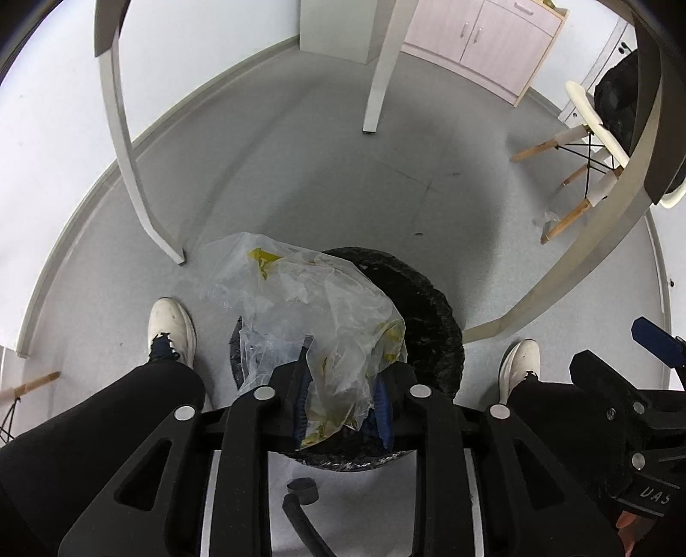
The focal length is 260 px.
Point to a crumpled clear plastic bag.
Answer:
(317, 309)

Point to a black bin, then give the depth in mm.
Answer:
[429, 317], 313 mm

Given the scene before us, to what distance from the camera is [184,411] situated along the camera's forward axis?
0.205 feet

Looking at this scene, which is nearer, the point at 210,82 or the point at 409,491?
the point at 409,491

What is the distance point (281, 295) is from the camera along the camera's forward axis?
0.305ft

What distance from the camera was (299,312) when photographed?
3.63 inches

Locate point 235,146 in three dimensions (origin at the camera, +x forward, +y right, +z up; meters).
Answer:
(0.683, -0.319, 0.412)

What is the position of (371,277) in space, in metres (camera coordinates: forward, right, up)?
(0.331, 0.039, 0.005)

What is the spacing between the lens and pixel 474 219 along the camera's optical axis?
2.176ft

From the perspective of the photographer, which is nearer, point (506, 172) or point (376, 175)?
point (376, 175)

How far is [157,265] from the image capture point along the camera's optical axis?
1.779 ft

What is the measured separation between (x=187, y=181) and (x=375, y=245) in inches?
22.14

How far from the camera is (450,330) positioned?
0.288 m

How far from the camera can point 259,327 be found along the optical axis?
0.324 feet

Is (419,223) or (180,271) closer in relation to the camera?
(180,271)

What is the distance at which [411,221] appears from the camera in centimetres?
63.6

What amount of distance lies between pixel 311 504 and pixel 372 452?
1.094ft

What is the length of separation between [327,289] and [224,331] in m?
0.494

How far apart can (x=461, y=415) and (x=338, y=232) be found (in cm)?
56.4
